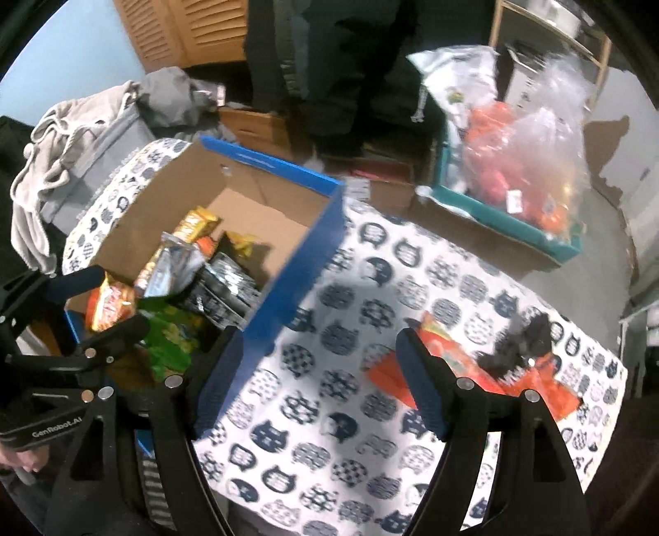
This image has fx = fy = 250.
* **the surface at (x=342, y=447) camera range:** 22.4 cm
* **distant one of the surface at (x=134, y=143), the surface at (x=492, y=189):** the surface at (x=134, y=143)
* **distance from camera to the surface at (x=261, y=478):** 20.2 cm
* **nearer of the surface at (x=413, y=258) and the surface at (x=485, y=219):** the surface at (x=413, y=258)
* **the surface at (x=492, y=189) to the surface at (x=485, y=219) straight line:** 6.0 cm
